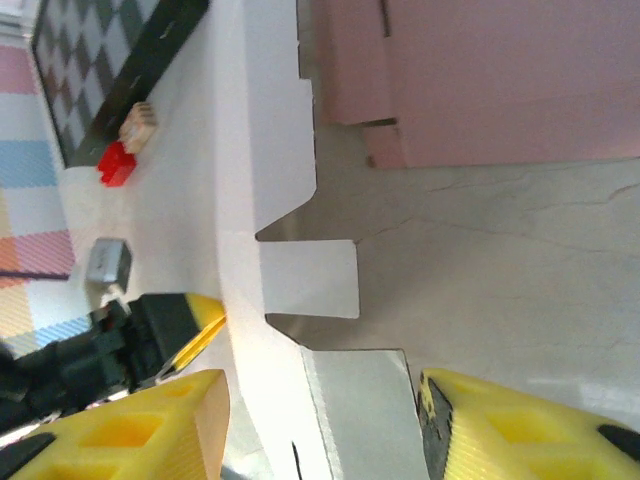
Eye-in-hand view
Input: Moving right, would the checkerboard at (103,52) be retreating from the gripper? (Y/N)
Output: N
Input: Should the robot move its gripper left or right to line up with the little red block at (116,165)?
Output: left
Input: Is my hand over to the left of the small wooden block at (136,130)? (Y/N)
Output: N
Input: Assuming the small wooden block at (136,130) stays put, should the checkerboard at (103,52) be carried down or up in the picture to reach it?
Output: down
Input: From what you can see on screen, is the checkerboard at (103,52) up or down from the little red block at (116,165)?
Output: up
